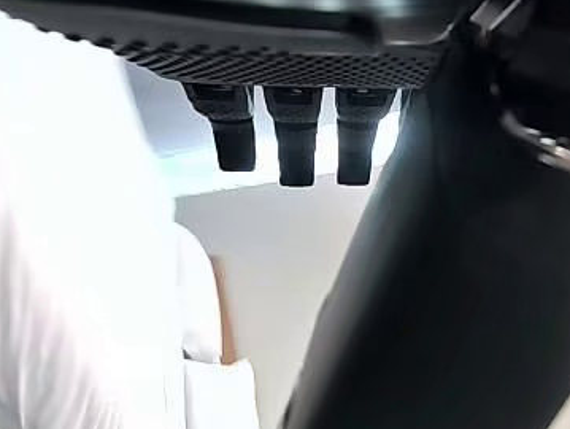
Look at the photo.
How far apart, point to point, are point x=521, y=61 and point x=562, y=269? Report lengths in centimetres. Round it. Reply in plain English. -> Approximately 3 cm.
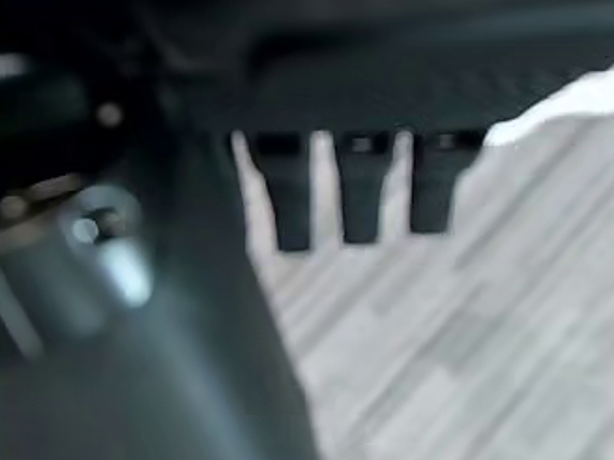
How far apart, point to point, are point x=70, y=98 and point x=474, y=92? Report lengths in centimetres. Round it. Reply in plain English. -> Approximately 4 cm.
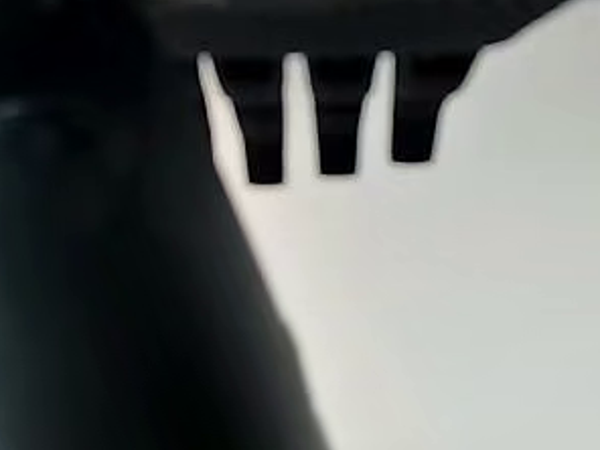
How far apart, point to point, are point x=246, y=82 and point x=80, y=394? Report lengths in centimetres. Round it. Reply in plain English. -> Approximately 7 cm.
